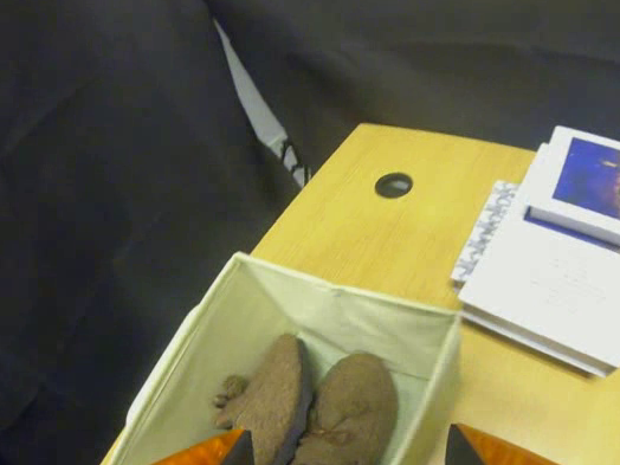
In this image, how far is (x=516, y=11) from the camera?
389 mm

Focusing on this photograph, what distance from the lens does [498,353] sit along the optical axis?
1.118 feet

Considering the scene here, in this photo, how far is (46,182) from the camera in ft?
2.020

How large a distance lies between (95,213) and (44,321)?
28.3 cm

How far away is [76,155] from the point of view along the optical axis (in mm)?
647

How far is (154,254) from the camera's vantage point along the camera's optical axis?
84.0 centimetres

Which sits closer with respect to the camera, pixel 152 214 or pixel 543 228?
pixel 543 228

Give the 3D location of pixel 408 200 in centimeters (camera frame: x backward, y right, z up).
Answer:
(-54.0, 13.9, 5.5)

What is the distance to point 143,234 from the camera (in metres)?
0.808

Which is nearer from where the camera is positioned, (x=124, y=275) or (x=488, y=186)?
(x=488, y=186)

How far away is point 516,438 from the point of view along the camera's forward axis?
270 millimetres

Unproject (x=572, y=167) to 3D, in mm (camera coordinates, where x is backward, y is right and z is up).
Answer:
(-346, 277, 92)

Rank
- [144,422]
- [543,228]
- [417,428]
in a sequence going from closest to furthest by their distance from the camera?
[417,428]
[144,422]
[543,228]

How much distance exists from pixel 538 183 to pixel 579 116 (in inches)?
9.21

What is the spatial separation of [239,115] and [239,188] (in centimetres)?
20.8

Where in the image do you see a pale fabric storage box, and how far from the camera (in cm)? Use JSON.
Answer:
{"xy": [341, 316], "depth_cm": 30.3}

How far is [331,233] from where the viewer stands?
0.547 meters

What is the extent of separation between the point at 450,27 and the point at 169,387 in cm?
61.6
